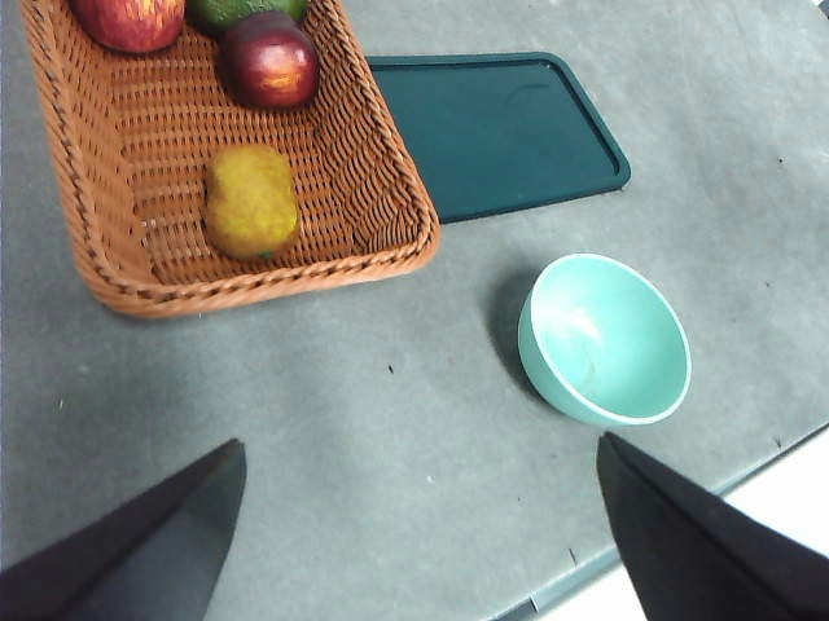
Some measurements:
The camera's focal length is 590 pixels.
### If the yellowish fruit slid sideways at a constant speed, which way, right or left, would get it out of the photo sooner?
Left.

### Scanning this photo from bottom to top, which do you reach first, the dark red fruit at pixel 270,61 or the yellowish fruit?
The yellowish fruit.

